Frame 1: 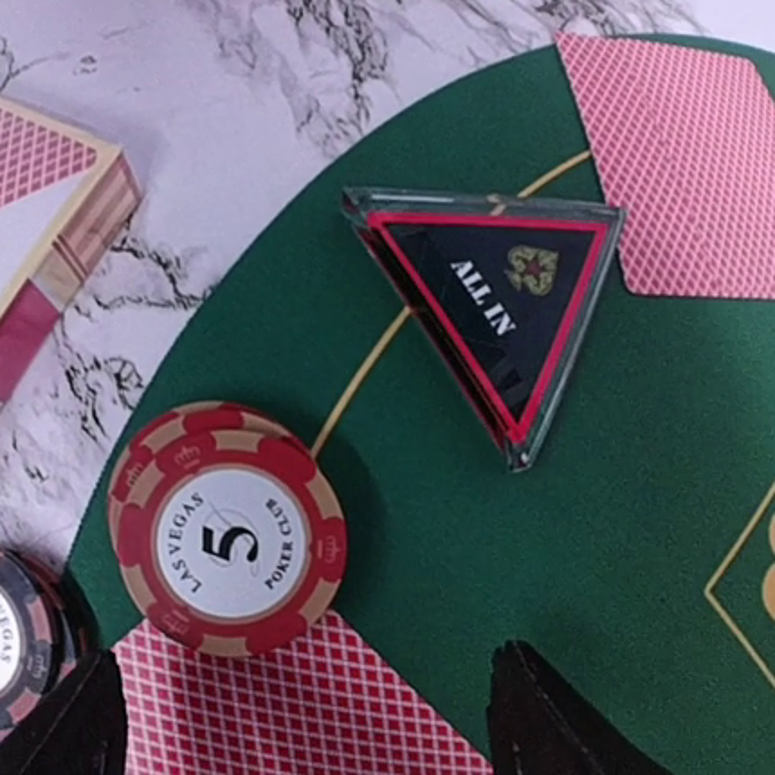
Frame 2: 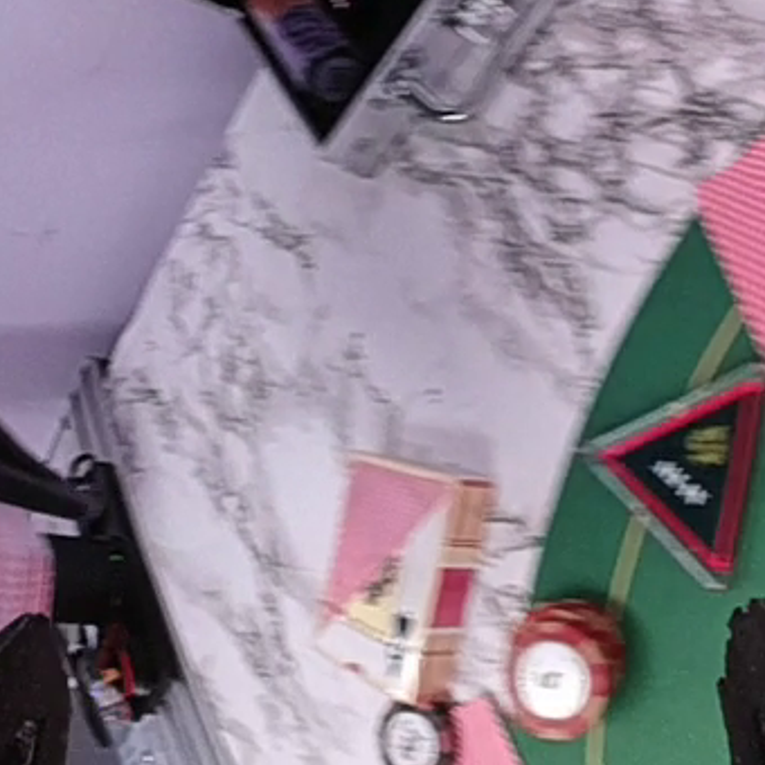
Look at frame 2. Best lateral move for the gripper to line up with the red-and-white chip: right.
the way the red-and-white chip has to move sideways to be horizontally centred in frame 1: right.
